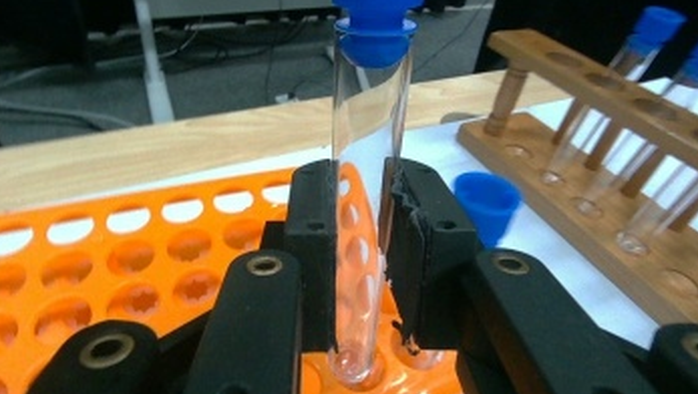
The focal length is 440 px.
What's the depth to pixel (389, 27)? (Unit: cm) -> 6.2 centimetres
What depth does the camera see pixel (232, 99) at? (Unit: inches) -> 60.8 inches
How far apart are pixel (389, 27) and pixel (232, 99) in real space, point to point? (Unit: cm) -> 157.8 centimetres
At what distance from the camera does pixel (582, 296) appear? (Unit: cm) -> 24.2 centimetres
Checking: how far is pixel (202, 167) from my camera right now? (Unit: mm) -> 315 millimetres
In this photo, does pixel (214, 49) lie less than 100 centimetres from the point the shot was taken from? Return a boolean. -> false
